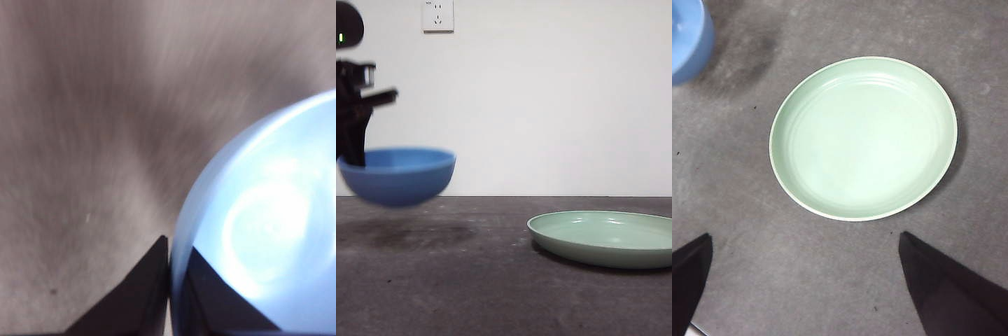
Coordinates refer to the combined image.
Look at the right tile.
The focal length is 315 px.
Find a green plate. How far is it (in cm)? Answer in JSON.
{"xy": [863, 137], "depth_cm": 36.0}
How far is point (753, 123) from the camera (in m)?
0.418
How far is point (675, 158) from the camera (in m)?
0.430
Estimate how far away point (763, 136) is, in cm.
40.5
